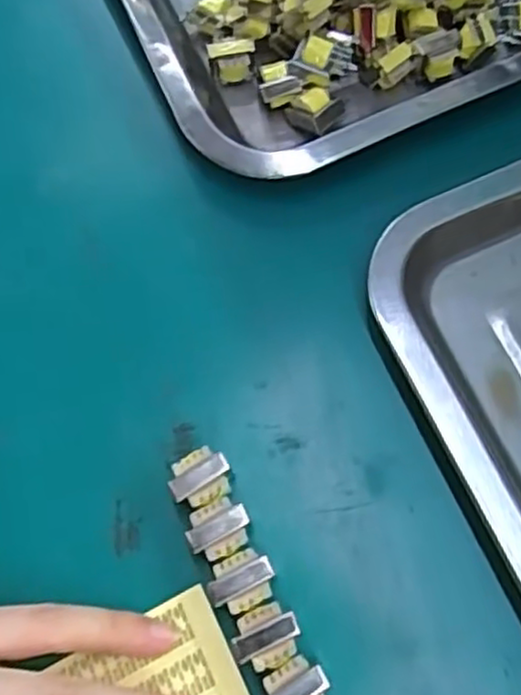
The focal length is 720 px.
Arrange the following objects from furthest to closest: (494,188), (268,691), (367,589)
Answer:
(494,188)
(367,589)
(268,691)

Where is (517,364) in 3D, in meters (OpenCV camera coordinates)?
(0.096, 0.006, 0.265)

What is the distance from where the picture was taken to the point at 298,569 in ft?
0.83

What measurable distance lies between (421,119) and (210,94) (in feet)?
0.31

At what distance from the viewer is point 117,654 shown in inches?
9.67

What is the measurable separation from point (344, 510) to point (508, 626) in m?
0.07

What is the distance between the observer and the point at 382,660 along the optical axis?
0.24m

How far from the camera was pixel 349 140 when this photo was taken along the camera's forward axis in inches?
11.06

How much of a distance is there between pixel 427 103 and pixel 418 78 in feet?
0.10

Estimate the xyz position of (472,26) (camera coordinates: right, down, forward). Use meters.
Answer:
(0.091, -0.139, 0.298)

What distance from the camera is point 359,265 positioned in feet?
0.89

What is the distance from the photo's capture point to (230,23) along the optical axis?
1.011 ft

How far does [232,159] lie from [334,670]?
186 mm

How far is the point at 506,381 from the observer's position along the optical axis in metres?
0.26

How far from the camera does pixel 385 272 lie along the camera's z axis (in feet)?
0.88

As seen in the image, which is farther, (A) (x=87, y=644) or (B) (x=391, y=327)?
(B) (x=391, y=327)

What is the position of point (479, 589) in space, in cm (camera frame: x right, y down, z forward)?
(7.3, 8.0, 24.3)

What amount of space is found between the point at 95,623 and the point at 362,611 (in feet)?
0.28

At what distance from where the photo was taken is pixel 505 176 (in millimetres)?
273

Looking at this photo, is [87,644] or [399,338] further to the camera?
[399,338]

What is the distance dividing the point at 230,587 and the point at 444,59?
22.2 cm

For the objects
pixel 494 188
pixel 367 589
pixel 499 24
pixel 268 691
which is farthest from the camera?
pixel 499 24

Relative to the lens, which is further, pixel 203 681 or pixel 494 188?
pixel 494 188
